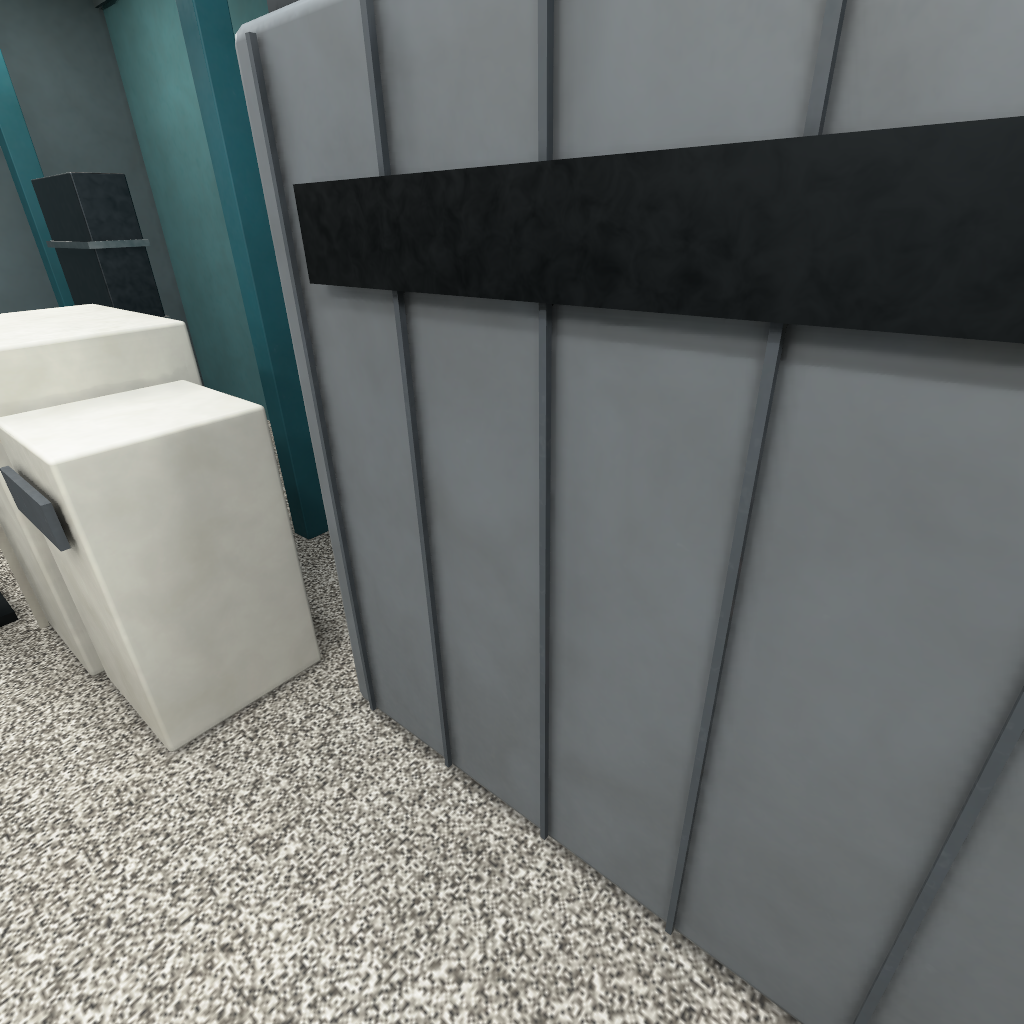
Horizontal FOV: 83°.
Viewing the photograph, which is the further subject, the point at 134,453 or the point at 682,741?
the point at 134,453

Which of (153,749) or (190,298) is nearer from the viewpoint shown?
(153,749)

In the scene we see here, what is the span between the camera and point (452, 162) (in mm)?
1273

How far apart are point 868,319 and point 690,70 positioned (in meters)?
0.489

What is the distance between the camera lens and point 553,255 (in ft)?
3.703

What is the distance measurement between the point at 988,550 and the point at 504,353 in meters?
0.998

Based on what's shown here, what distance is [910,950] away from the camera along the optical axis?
1259 mm

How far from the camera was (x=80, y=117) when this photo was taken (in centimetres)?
574.5

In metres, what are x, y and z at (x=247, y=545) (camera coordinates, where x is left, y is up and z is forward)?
(1.127, -0.143, 2.461)

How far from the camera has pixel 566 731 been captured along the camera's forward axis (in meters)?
1.770

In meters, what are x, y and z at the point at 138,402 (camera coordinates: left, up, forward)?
(1.569, 0.460, 2.426)

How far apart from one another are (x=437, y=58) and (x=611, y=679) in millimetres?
1499

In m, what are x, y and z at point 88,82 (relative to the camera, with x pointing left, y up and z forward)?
(4.193, 4.252, 5.719)

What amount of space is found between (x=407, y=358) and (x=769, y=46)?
102.4cm

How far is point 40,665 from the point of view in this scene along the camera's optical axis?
2987 mm

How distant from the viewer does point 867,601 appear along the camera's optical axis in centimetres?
104.4

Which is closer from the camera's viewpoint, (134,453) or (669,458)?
(669,458)

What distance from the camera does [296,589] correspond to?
8.916ft

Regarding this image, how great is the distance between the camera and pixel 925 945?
4.036 feet

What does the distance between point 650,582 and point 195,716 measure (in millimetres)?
2166

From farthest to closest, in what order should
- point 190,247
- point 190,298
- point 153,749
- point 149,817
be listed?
point 190,298, point 190,247, point 153,749, point 149,817

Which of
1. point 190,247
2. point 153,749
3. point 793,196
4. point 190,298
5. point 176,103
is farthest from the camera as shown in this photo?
point 190,298

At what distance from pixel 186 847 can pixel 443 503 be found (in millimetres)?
1618
